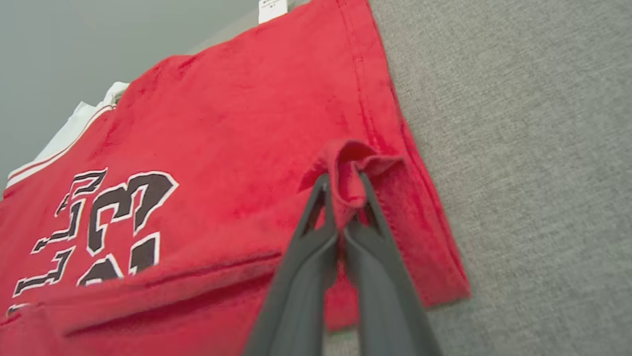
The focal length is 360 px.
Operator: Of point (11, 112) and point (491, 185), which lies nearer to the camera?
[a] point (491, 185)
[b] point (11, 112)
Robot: [a]
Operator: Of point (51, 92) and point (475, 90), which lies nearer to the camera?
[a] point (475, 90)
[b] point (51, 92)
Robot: [a]
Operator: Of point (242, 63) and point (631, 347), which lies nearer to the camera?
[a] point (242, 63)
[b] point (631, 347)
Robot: [b]
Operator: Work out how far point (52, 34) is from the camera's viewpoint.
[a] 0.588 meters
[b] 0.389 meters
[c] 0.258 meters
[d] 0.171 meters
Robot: [a]
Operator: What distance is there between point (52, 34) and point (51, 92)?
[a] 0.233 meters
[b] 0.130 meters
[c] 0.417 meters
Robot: [b]
